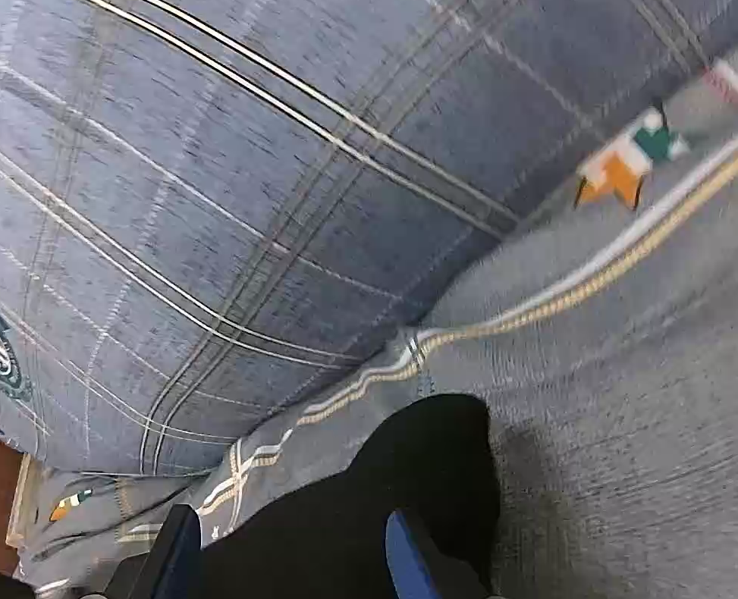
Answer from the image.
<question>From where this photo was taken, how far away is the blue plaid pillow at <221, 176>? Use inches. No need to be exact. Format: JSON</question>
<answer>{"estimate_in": 10}</answer>
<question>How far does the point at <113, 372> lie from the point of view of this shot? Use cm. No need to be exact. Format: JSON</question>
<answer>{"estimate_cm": 35}</answer>
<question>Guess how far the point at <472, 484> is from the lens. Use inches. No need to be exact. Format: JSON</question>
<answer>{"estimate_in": 6}</answer>
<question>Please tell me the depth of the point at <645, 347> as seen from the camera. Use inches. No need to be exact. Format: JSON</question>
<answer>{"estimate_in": 6}</answer>
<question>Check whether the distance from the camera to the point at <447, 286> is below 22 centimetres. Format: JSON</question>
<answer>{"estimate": false}</answer>
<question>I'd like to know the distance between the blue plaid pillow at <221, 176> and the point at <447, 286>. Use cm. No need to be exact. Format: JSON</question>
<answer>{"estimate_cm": 14}</answer>
